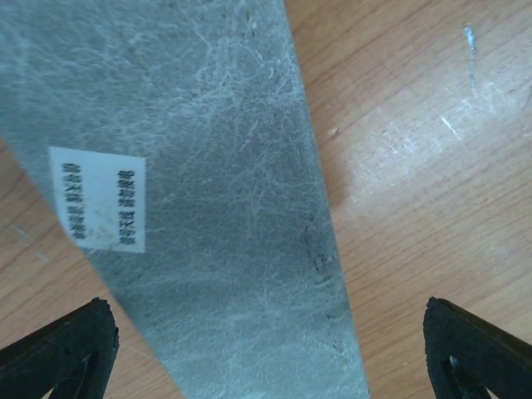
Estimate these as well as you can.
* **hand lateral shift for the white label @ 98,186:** 4 centimeters left
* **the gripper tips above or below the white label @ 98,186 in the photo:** below
